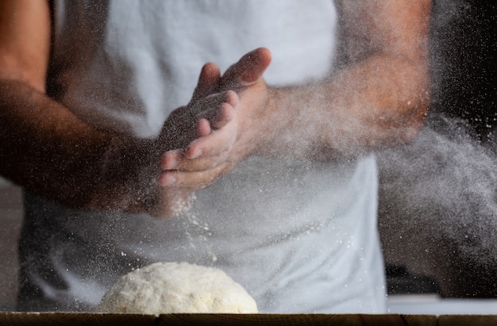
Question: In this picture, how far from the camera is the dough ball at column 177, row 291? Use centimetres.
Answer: approx. 111.5 cm

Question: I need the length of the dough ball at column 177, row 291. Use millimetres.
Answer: approx. 175 mm

